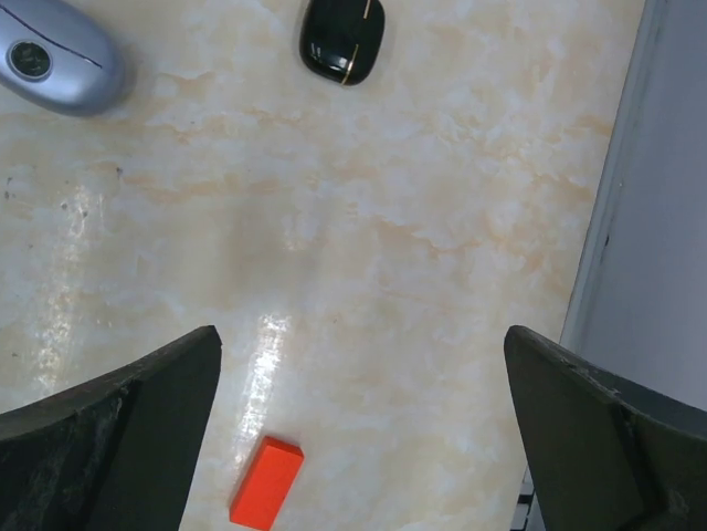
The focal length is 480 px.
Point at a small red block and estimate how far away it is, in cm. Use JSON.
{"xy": [266, 498], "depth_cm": 28.3}
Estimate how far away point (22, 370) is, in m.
0.24
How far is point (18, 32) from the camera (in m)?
0.21
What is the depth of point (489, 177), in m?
0.33
